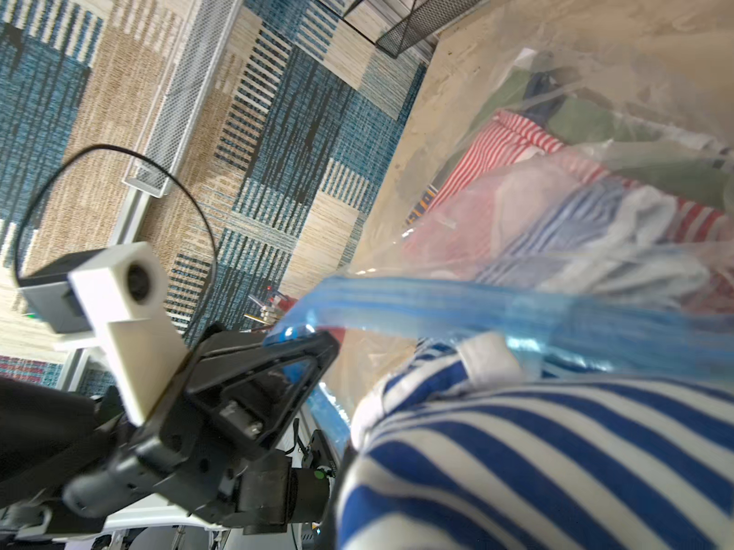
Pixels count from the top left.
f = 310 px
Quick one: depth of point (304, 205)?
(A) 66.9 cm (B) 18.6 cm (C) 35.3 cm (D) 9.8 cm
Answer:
A
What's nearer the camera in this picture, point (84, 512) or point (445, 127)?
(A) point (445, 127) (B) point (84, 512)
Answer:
B
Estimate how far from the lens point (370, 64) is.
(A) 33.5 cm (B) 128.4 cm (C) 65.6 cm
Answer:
C
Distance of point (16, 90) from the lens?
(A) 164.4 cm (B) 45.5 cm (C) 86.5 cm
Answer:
B
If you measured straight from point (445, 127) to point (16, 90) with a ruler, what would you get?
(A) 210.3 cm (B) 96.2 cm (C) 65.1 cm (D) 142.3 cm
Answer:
C
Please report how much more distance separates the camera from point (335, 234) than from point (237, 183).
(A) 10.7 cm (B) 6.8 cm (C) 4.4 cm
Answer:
A
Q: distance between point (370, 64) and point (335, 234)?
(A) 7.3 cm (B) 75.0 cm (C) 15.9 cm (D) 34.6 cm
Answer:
D
